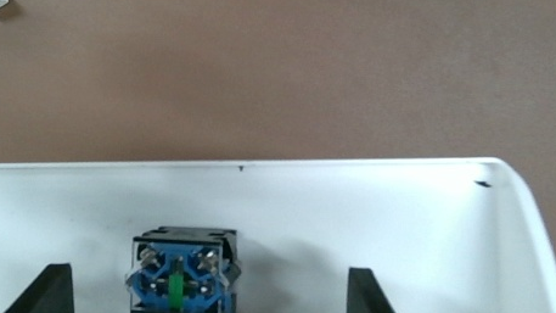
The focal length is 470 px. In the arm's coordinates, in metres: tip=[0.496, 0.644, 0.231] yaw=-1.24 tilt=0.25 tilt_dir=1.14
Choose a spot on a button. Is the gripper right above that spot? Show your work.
Button: pixel (181, 297)
Where the gripper would land: (218, 271)
Gap right in the image ≈ -0.012 m
Gap up in the image ≈ -0.008 m
Image right, in the arm's axes = (cos(yaw), sin(yaw)) = (cos(-1.24), sin(-1.24)) = (0.325, -0.946)
Image up, in the arm's axes = (-sin(yaw), cos(yaw)) = (0.946, 0.325)
Move = gap right × image right + gap up × image up = -0.012 × (0.325, -0.946) + (-0.008) × (0.946, 0.325) = (-0.011, 0.009) m
New position = tip + move = (0.496, 0.644) + (-0.011, 0.009) = (0.485, 0.653) m
Length of the move = √((-0.011)² + 0.009²) = 0.014 m
Lined up (within 0.02 m)? 0.014 < 0.02, so yes
